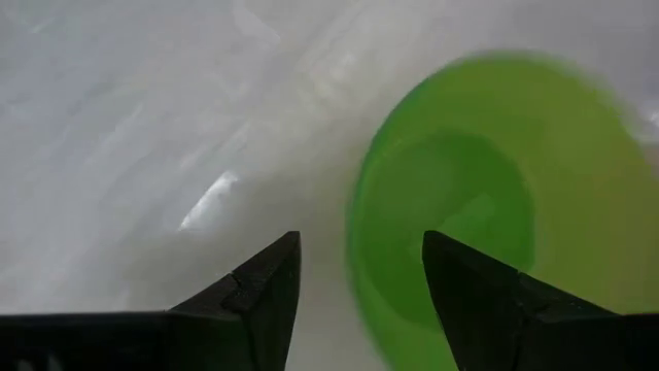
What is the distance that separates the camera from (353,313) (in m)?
0.148

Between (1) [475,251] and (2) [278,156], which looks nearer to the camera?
(1) [475,251]

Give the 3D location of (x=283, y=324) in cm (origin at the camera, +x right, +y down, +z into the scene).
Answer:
(-1.2, 3.3, 8.2)

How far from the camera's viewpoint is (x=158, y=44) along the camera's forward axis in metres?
0.137

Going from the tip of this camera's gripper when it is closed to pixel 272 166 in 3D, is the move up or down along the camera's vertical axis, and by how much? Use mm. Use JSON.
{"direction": "up", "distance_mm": 29}

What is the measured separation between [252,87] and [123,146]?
0.190ft

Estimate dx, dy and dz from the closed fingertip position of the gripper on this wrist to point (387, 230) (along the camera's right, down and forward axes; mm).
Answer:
(15, 0, 43)

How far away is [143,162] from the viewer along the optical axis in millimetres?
134

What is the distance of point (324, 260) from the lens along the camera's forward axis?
147 millimetres

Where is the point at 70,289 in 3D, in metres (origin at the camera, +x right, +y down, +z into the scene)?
(-0.100, 0.038, 0.126)

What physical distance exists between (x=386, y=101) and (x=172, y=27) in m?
0.098

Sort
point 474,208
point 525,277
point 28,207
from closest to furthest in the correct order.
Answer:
point 525,277, point 28,207, point 474,208

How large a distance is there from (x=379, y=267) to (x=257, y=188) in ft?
0.212

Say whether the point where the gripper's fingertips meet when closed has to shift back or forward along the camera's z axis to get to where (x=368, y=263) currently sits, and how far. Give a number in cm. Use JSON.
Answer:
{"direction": "forward", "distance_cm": 4.1}

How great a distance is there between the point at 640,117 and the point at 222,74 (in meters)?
0.228

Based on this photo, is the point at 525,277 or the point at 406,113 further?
the point at 406,113

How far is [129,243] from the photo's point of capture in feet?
0.431

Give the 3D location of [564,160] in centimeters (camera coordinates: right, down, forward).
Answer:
(11.7, -1.4, 16.5)

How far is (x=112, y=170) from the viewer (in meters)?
0.132

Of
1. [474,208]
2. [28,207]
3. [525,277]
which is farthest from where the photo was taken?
[474,208]

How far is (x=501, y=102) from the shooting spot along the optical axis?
0.163 meters

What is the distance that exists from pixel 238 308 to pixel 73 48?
0.136 meters

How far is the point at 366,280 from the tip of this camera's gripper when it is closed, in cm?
4.6

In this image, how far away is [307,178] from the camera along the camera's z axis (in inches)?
5.80

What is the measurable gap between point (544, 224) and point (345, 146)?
4.28 inches

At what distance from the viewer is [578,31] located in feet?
0.603
